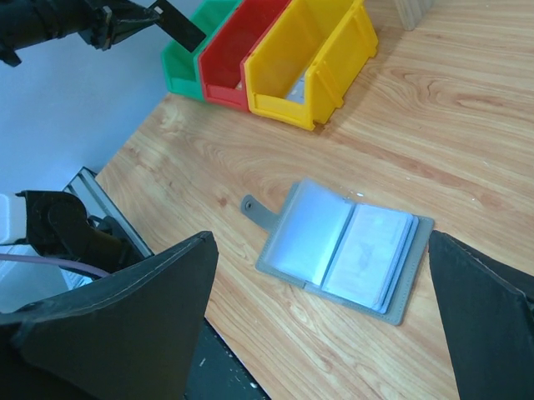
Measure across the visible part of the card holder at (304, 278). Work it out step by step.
Actual size ≈ 10.2 cm
Opposite edges: (312, 292), (343, 196)
Size in pixels = √((343 - 312)² + (292 - 196)²) = 101 px
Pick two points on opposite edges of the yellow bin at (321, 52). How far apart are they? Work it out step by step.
Actual size ≈ 13.3 cm
Opposite edges: (269, 31), (351, 84)
Size in pixels = √((351 - 269)² + (84 - 31)²) = 98 px
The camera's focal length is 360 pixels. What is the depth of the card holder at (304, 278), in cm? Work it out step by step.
Depth = focal length · actual size / size in pixels = 360 · 10.2 / 101 = 36.4 cm
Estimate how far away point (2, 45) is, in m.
0.40
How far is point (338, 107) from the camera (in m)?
0.46
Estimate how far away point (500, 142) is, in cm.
34.5
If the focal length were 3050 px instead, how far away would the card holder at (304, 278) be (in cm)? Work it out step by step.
Depth = focal length · actual size / size in pixels = 3050 · 10.2 / 101 = 308.0 cm
